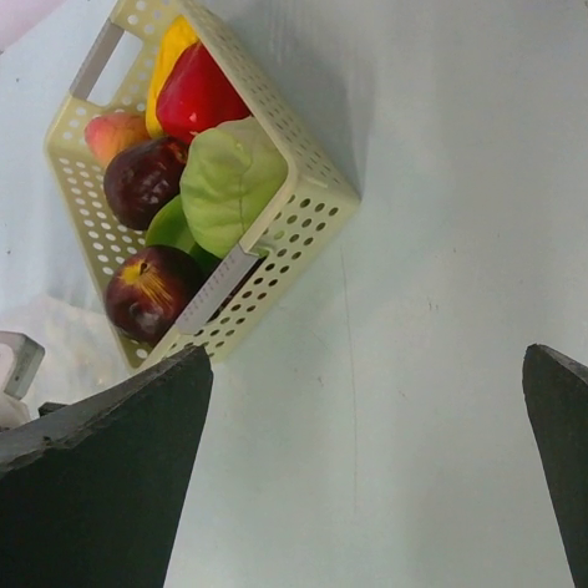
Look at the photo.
If a level laser beam moves downward across the image from its top, which of the dark red apple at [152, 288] or the red pepper at [199, 102] does it cross first?
Answer:
The red pepper
In an unaltered print of this photo, which half, left or right, should you tell a friend to check for the dark red apple?
Answer:
Left
Relative to the dark red apple, is the camera's pointing error a rightward one?
Answer:
Yes
